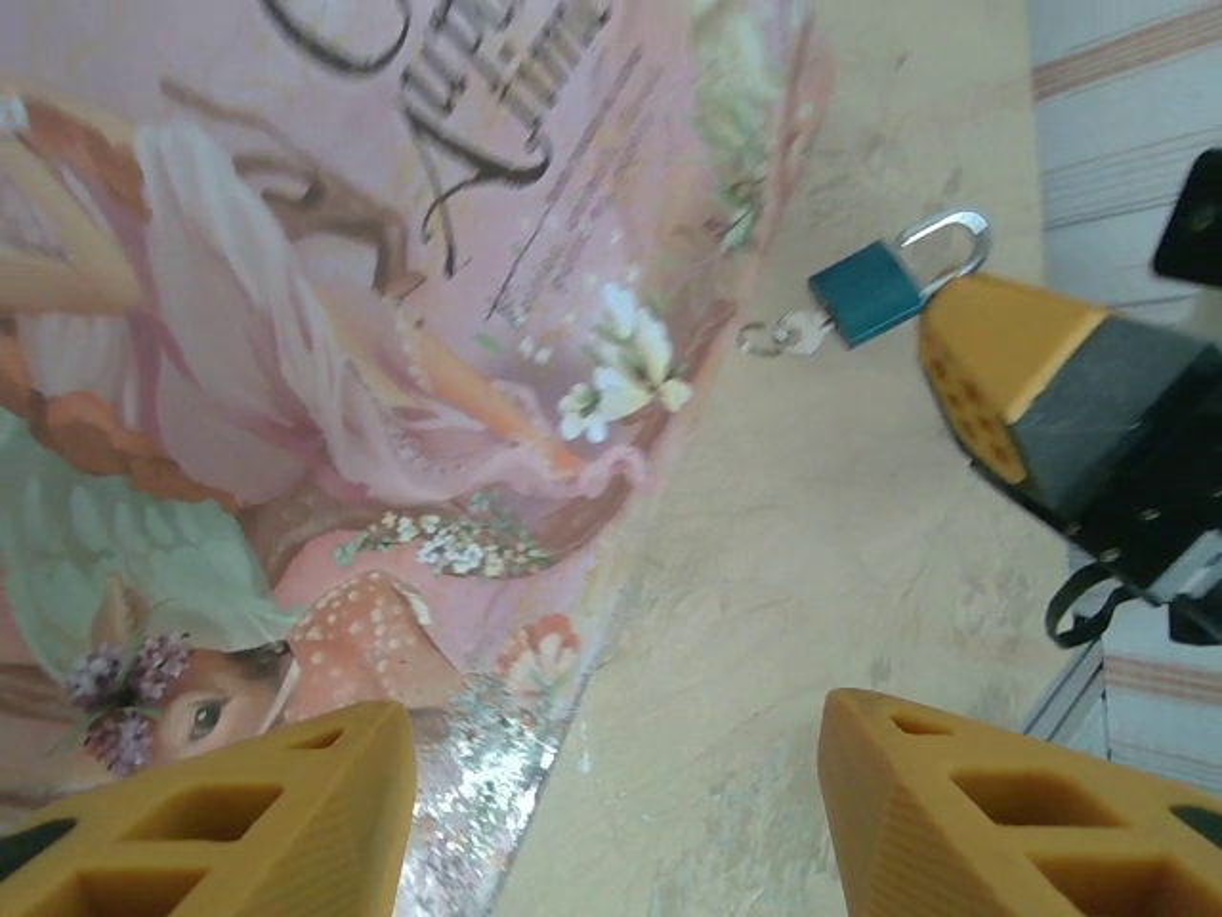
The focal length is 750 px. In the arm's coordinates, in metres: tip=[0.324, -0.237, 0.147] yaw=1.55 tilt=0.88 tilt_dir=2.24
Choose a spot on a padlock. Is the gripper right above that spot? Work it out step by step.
Padlock: pixel (867, 291)
Spot straight below the gripper: (423, 663)
Error right in the image ~ 0.128 m
Error up in the image ~ 0.087 m
Image right, in the arm's axes = (cos(yaw), sin(yaw)) = (cos(1.55), sin(1.55)) = (0.021, 1.000)
Image up, in the arm's axes = (-sin(yaw), cos(yaw)) = (-1.000, 0.021)
Move = error right * image right + error up * image up = 0.128 * (0.021, 1.000) + 0.087 * (-1.000, 0.021) = (-0.084, 0.130) m
New position = tip + move = (0.324, -0.237) + (-0.084, 0.130) = (0.240, -0.107) m
Distance to move = sqrt((-0.084)**2 + 0.130**2) = 0.155 m
Lined up (within 0.02 m)? 0.155 >= 0.02, so no
